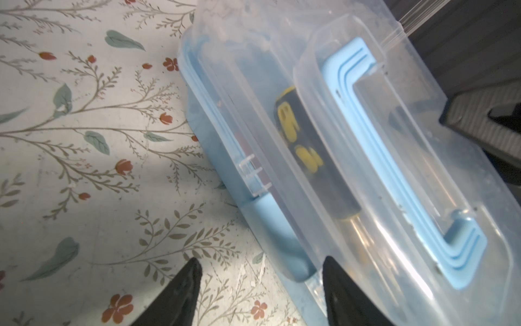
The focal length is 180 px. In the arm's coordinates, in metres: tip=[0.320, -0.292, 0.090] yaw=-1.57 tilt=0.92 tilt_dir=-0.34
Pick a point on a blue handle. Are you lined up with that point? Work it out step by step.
Blue handle: at (456, 249)
Spot straight below the gripper: (223, 258)
Gap right in the picture ~ 0.091 m
Gap up in the picture ~ 0.007 m
Picture right, in the arm's axes = (cos(yaw), sin(yaw)) = (cos(-1.57), sin(-1.57)) = (0.001, -1.000)
Picture up, in the arm's axes = (-sin(yaw), cos(yaw)) = (1.000, 0.001)
Move = gap right * picture right + gap up * picture up = 0.091 * (0.001, -1.000) + 0.007 * (1.000, 0.001) = (0.007, -0.091) m
New position = tip + move = (0.320, -0.292) + (0.007, -0.091) = (0.327, -0.383) m
Length of the move = sqrt(0.007**2 + (-0.091)**2) = 0.091 m
Lined up (within 0.02 m)? 0.091 >= 0.02, so no
